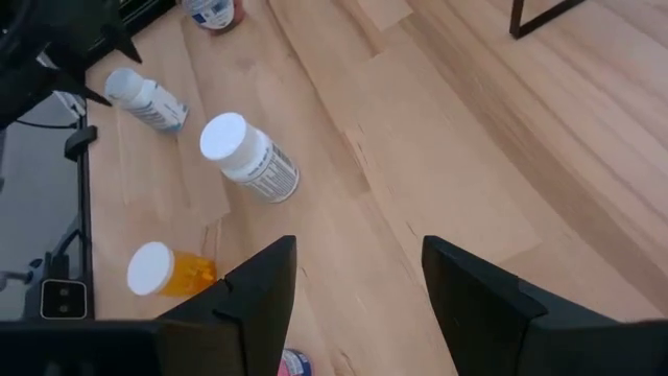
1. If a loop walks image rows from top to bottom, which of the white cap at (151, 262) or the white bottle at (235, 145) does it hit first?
the white bottle
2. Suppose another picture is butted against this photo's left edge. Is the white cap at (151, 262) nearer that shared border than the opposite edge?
yes
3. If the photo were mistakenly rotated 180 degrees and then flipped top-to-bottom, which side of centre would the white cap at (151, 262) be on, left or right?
right
